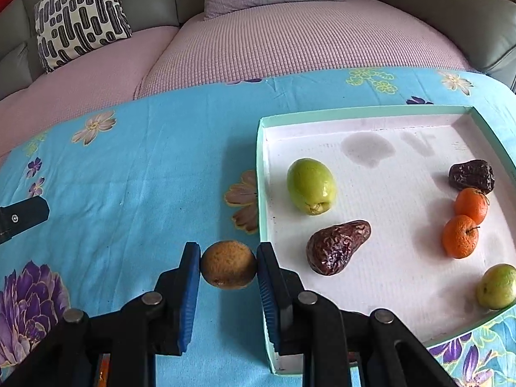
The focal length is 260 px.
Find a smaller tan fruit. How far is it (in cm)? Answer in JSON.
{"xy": [227, 261], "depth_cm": 11.1}
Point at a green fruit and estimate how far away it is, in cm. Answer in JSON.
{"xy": [311, 185], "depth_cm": 18.8}
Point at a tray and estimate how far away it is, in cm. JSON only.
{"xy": [388, 157], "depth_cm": 22.4}
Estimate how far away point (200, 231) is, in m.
0.229
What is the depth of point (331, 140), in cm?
25.5
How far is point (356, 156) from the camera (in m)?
0.236
